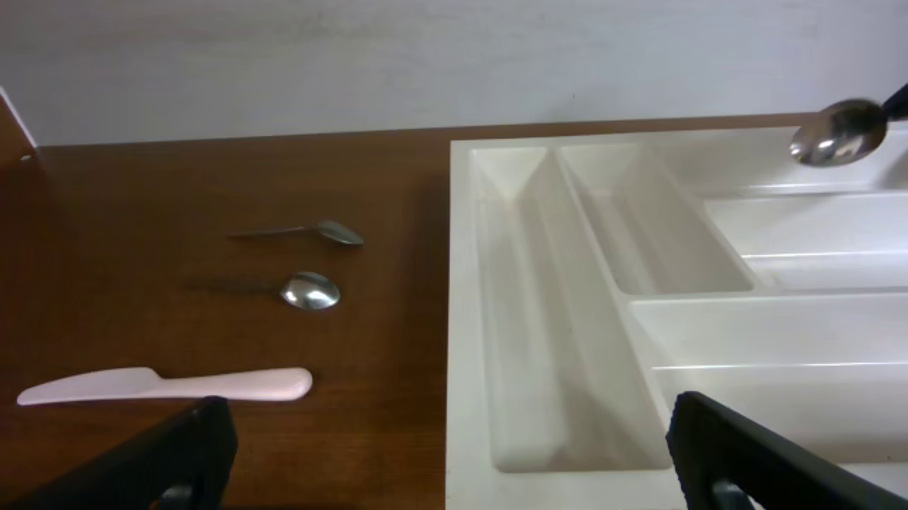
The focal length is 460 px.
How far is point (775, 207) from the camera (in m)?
0.333
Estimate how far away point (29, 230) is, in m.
0.435
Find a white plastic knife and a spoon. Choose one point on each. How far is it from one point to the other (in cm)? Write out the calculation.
White plastic knife: at (121, 383), depth ≈ 27.9 cm
Spoon: at (843, 135), depth ≈ 33.3 cm
Offset in the image plane ≈ 51.6 cm
Depth offset = 33.3 − 27.9 = 5.4 cm
Total distance = √(offset in the image plane² + depth offset²) = √(51.6² + 5.4²) = 51.9 cm
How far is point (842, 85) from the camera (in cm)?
54.6
